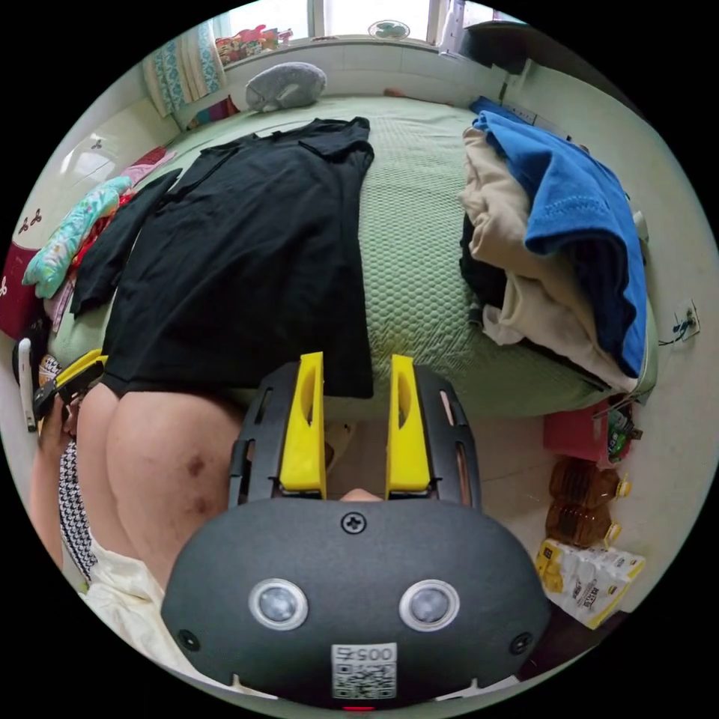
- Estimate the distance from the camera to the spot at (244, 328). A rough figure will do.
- ~0.17m
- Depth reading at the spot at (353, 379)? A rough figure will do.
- ~0.18m
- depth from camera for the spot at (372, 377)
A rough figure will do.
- ~0.19m
